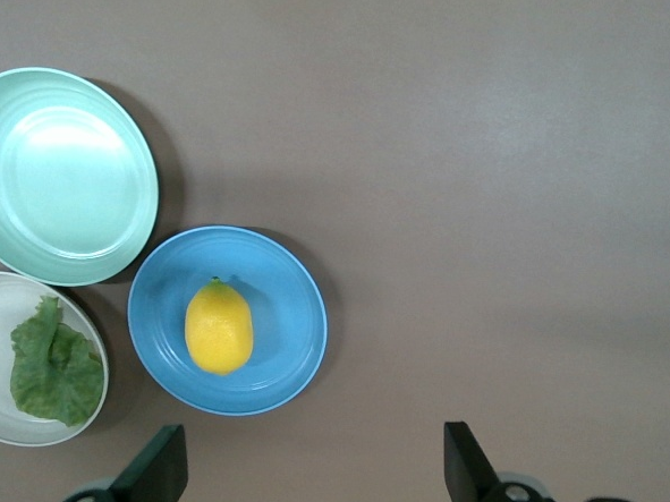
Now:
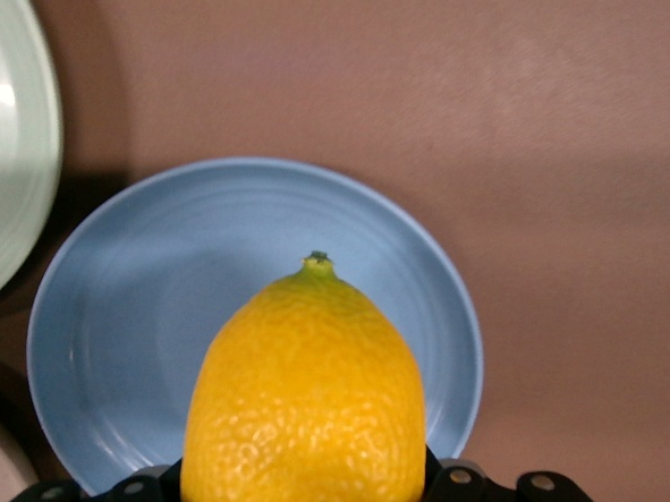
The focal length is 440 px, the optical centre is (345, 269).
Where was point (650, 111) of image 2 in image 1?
[417, 220]
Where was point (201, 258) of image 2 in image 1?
[208, 267]
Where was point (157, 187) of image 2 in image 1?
[192, 237]
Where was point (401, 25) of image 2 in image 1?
[303, 175]
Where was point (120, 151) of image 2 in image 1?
[179, 217]
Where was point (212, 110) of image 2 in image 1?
[219, 203]
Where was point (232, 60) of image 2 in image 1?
[230, 184]
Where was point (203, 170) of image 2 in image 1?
[212, 232]
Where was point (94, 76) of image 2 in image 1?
[171, 185]
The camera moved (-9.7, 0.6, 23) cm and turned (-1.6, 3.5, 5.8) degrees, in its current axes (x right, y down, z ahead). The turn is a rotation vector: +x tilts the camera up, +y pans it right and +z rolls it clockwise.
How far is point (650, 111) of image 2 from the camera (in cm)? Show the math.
In image 1: (417, 220)
Lens distortion: small
With the camera's turn undone = (417, 220) rotated by (1.6, -3.5, -5.8) degrees = (384, 202)
Disparity in x = 384 - 650 = -266 px
Pixels from centre = 384 - 345 = 39 px
Depth = (focal length × move right - pixels from centre × move ahead) / disparity = (440 × (-9.7) - 39 × 23) / (-266) = (-4268 - 897) / (-266) = -5165 / (-266) = 19.4 cm
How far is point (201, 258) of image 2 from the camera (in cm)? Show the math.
In image 1: (208, 267)
Lens distortion: small
With the camera's turn undone = (208, 267) rotated by (1.6, -3.5, -5.8) degrees = (178, 270)
Disparity in x = 178 - 201 = -23 px
Pixels from centre = 178 - 345 = -167 px
Depth = (focal length × move right - pixels from centre × move ahead) / disparity = (440 × (-9.7) - (-167) × 23) / (-23) = (-4268 - (-3841)) / (-23) = -427 / (-23) = 18.6 cm
